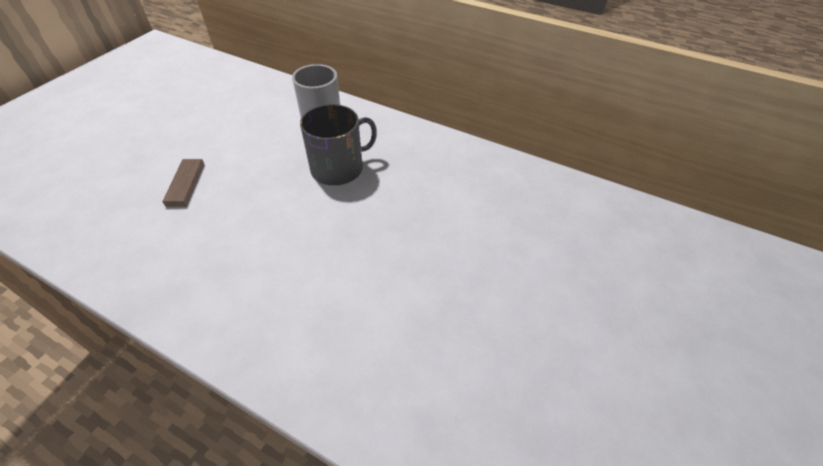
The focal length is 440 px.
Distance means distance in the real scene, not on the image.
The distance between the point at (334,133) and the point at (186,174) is 251 mm.
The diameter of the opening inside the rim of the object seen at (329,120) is 86 mm.
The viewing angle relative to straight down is 40 degrees.
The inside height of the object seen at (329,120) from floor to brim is 94 mm.
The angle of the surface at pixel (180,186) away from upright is 90 degrees.
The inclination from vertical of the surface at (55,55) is 0 degrees.
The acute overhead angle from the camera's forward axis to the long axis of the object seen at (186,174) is 3 degrees.
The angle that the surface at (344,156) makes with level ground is 90 degrees.
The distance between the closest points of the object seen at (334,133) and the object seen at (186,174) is 182 mm.
